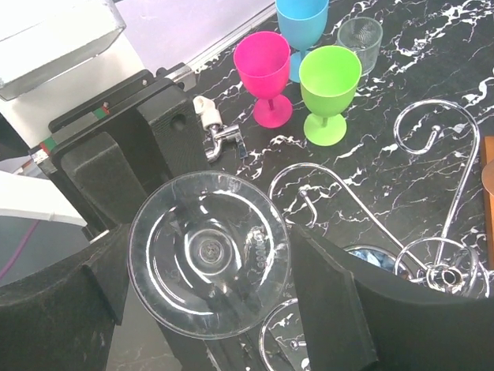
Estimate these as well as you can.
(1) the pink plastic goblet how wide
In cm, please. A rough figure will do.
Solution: Something like 7 cm.
